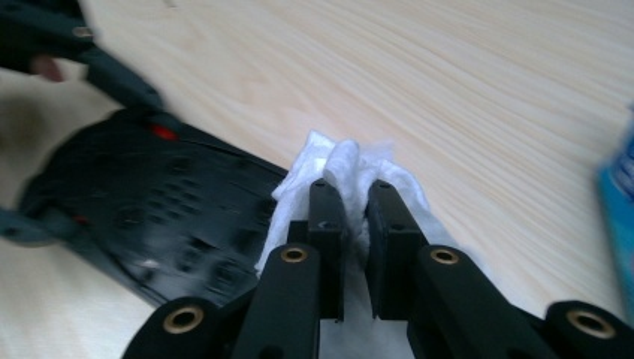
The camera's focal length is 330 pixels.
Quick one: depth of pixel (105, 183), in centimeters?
13.4 cm.
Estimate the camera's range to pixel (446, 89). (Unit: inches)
8.5 in.
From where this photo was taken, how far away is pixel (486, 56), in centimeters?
23.8 cm.
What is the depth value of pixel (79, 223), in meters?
0.125 m.
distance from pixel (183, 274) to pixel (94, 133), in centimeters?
8.0 cm.
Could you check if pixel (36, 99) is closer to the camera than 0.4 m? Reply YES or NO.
YES.
